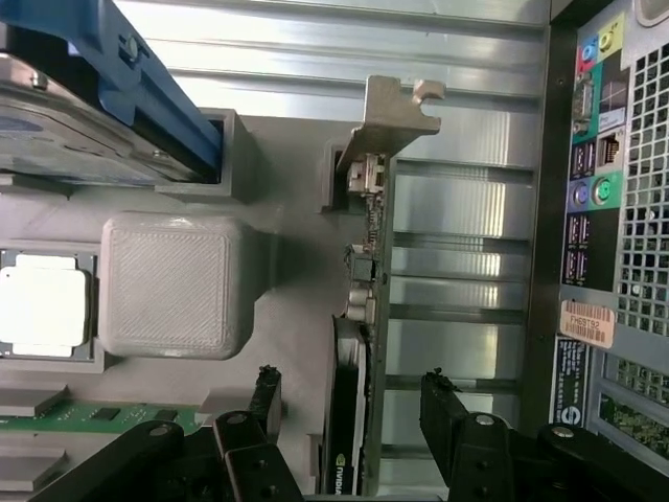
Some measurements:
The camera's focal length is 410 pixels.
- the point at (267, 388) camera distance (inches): 5.2
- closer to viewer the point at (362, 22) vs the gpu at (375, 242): gpu at (375, 242)
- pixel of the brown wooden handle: Not found.
